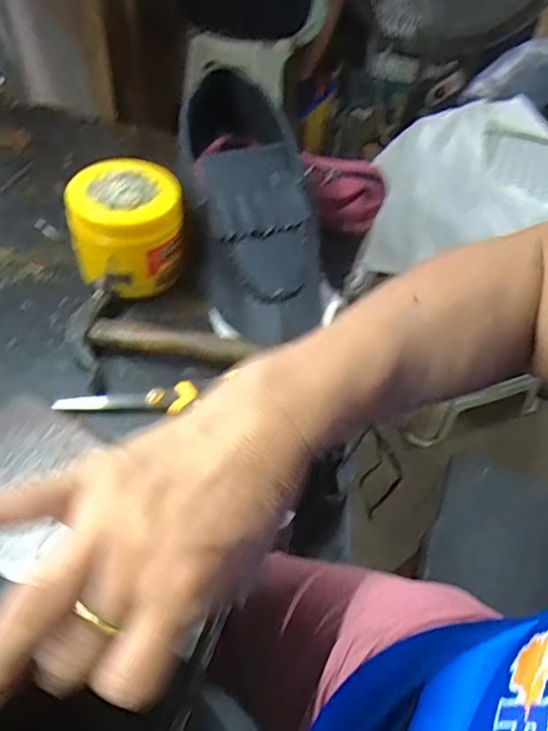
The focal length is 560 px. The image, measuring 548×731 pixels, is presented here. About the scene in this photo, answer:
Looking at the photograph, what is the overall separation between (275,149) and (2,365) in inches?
11.92

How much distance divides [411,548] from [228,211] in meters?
0.85

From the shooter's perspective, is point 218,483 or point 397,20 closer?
point 218,483

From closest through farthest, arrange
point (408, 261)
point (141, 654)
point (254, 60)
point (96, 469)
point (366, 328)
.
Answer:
point (141, 654) < point (96, 469) < point (366, 328) < point (408, 261) < point (254, 60)

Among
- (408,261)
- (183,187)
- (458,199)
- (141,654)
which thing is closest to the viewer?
(141,654)

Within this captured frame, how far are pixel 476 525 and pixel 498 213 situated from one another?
23.04 inches

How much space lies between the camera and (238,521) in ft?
0.72

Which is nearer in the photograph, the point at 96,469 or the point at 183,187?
the point at 96,469

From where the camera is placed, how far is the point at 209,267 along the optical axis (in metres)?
0.52

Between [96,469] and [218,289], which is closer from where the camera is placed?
[96,469]

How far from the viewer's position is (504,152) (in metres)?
1.08

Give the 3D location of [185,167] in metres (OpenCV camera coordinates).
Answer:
(-0.079, -0.177, 0.504)

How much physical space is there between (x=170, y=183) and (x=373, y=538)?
2.791 ft

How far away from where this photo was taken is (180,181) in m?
0.51

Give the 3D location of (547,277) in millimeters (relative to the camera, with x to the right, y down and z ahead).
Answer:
(148, -48, 305)

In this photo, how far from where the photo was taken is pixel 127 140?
0.72 m

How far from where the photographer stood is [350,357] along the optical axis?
10.54 inches

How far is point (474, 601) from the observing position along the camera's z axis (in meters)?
0.49

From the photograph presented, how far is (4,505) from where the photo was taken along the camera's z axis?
201 millimetres

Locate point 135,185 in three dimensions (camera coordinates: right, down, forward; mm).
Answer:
(-120, -156, 491)

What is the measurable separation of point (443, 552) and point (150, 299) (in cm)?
41.7

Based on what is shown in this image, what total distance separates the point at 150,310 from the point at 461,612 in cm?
37.4

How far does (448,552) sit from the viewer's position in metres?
0.63
